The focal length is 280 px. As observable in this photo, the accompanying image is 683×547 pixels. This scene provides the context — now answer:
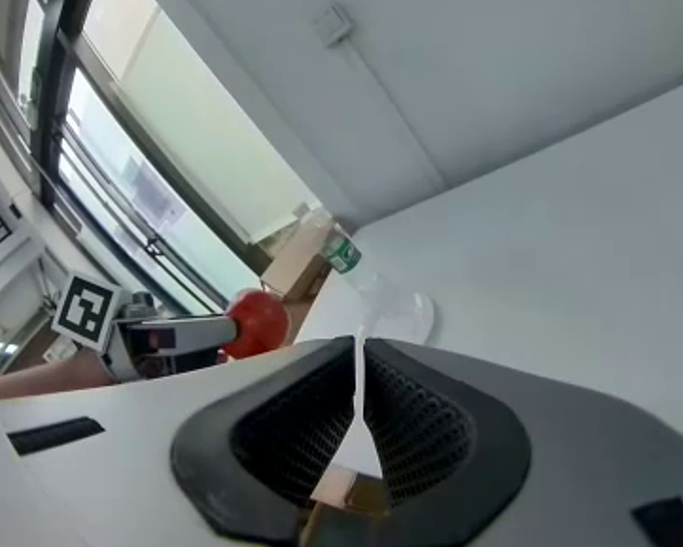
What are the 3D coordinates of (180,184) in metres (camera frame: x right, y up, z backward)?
(-0.923, 0.464, -1.470)

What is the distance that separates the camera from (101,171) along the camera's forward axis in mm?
1694

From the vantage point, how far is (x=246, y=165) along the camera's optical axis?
1.284 metres

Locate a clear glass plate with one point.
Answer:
(394, 317)

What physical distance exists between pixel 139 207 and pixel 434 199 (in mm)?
2089

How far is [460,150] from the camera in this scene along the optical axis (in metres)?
0.643

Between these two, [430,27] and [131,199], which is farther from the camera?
[131,199]

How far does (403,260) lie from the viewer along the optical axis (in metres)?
0.596

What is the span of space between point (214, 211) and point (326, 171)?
1.051 meters

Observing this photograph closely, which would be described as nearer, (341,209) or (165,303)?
(341,209)

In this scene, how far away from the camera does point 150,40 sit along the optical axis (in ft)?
3.068

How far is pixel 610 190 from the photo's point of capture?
313mm

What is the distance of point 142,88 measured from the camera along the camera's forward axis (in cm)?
114.4

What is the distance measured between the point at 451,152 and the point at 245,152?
3.194 feet

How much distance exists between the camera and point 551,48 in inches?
15.64

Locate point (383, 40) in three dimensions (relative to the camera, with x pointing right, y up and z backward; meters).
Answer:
(0.091, 0.522, -0.507)

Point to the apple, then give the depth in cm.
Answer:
[258, 320], 28.4 cm

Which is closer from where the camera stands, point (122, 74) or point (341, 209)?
point (341, 209)

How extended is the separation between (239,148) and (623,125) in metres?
1.382
